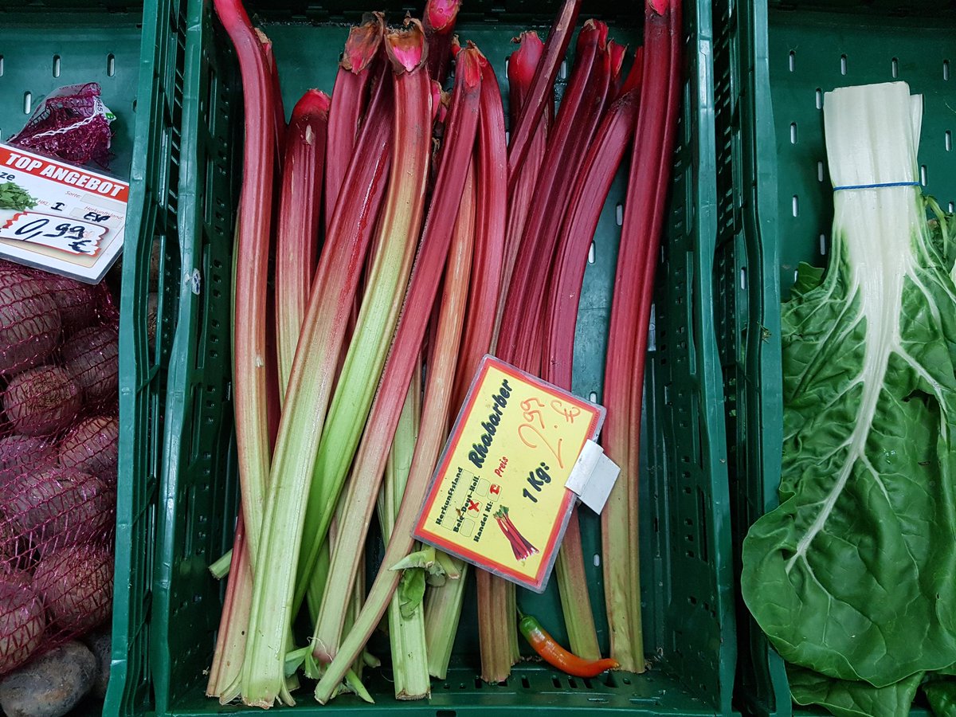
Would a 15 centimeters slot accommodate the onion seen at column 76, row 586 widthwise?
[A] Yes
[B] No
A
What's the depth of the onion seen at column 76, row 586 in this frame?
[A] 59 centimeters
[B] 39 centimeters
A
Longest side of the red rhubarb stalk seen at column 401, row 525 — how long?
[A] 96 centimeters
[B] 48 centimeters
B
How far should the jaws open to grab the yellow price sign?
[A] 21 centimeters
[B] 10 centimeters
B
